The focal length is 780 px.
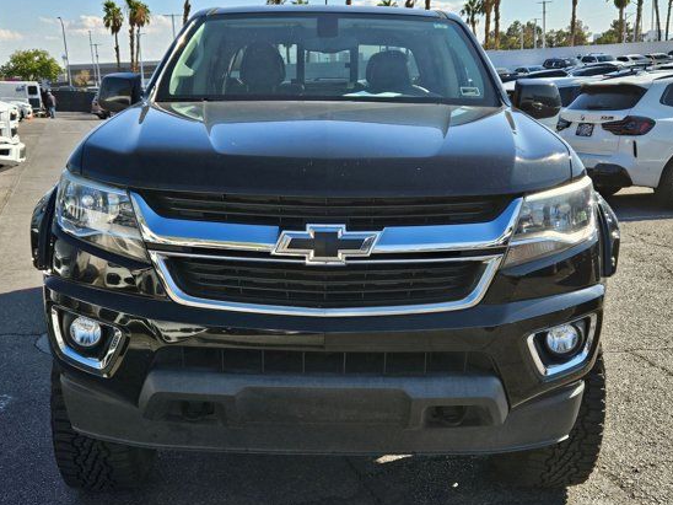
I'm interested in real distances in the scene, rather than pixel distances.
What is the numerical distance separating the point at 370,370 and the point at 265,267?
43 cm

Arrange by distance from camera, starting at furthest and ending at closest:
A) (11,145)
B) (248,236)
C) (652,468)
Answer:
(11,145)
(652,468)
(248,236)

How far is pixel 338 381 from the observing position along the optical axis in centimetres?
227

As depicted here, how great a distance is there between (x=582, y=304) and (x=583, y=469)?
31.1 inches

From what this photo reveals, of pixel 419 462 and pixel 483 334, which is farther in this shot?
pixel 419 462

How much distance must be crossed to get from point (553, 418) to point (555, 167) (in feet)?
2.60

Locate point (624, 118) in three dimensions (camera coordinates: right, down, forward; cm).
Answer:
(338, -157, 921)

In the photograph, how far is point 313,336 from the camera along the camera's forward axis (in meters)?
2.26

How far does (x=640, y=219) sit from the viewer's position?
9031 mm

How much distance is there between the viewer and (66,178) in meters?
2.53

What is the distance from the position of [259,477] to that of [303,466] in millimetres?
201

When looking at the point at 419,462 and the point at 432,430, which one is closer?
the point at 432,430

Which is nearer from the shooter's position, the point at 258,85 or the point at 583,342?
the point at 583,342

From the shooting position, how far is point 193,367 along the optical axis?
2.30 meters

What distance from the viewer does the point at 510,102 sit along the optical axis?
3534mm

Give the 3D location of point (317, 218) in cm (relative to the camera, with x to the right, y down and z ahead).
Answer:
(-6, -10, 228)

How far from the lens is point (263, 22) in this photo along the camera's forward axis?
401 cm

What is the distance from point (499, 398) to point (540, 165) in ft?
2.45

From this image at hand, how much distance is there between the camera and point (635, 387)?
13.4 feet

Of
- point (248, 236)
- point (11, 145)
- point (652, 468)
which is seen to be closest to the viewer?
point (248, 236)

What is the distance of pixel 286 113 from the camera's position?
2951 mm

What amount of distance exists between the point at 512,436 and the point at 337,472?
1.00m

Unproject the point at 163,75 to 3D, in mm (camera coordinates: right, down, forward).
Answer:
(-803, -823, 3621)
